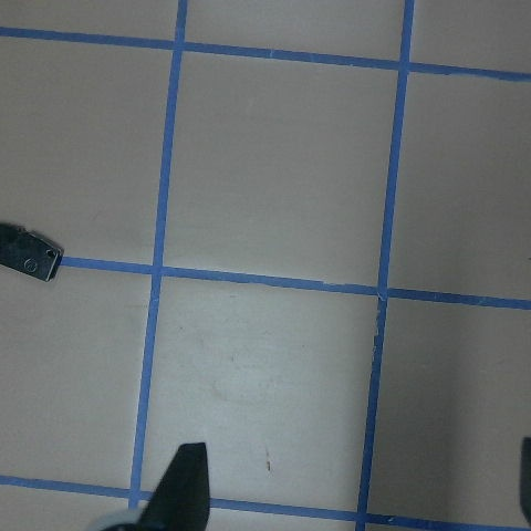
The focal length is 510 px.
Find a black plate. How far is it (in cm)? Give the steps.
Position in the image: (16, 252)
Opposite edges: (11, 268), (25, 229)
Size in the image = sqrt((25 - 11)**2 + (268 - 229)**2) = 41 px
Actual size ~ 4.2 cm
Depth = focal length * actual size / size in the image = 510 * 4.2 / 41 = 52.2 cm
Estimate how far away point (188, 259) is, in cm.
54.3
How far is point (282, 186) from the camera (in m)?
0.543
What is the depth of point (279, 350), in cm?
54.2
